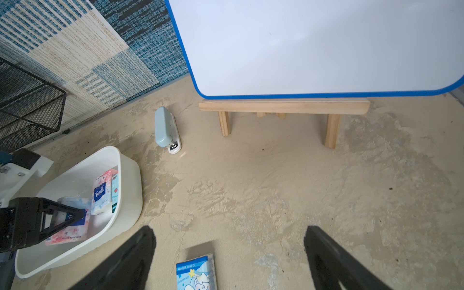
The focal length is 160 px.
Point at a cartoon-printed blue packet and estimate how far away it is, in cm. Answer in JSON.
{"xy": [195, 274], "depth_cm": 22.5}
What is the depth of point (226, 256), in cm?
24.7
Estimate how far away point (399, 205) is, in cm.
20.5
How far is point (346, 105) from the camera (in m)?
0.186
